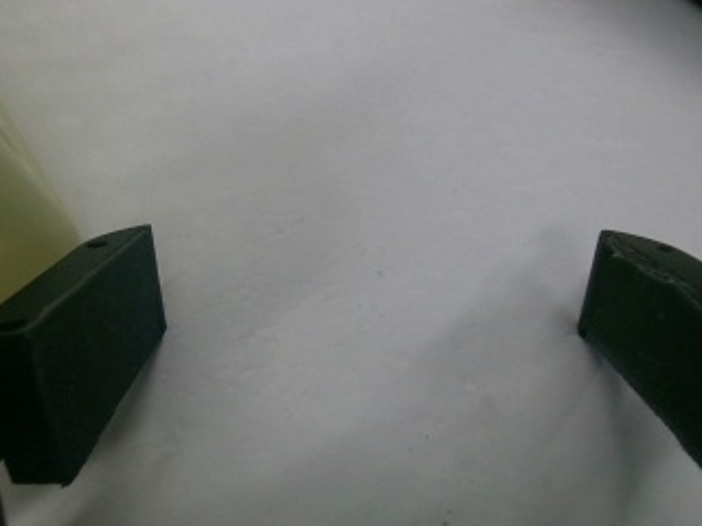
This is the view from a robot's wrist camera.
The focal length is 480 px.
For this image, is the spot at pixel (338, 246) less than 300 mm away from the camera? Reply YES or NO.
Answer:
YES.
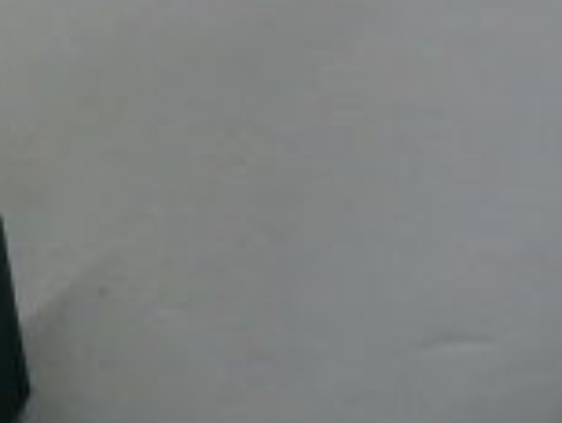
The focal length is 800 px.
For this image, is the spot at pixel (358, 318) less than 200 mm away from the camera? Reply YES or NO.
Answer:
YES.
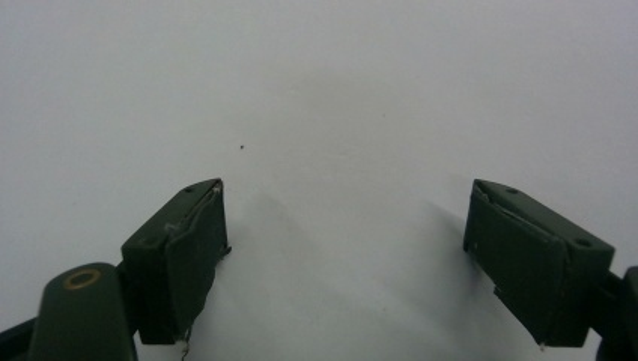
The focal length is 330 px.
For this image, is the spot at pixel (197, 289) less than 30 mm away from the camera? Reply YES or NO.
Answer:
NO.
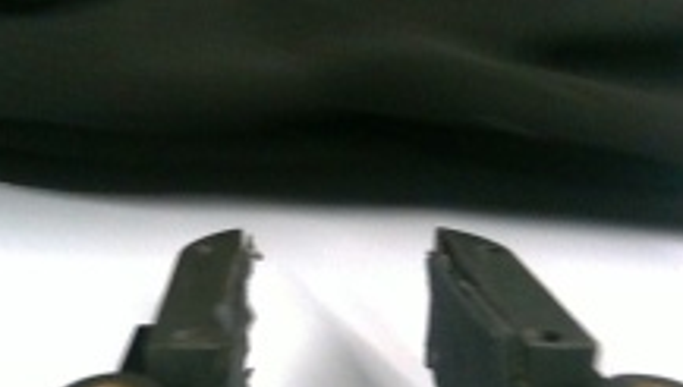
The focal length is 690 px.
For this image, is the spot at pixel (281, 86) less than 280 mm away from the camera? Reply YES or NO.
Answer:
YES.
